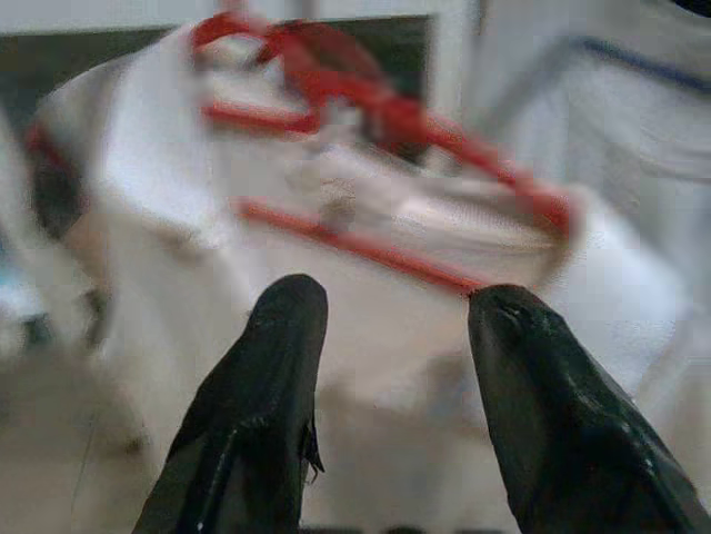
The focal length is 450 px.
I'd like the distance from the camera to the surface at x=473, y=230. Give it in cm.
Roughly 15.6 centimeters from the viewpoint.
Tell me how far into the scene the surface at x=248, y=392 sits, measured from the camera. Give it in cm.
About 6.4 centimeters from the camera.
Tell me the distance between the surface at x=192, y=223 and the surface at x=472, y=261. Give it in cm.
Roughly 10.7 centimeters in a straight line.
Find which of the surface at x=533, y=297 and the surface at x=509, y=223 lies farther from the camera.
The surface at x=509, y=223 is further.
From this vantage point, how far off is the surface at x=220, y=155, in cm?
Around 19.0 centimeters.
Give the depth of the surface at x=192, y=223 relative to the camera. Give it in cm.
It's about 17.6 centimeters away.
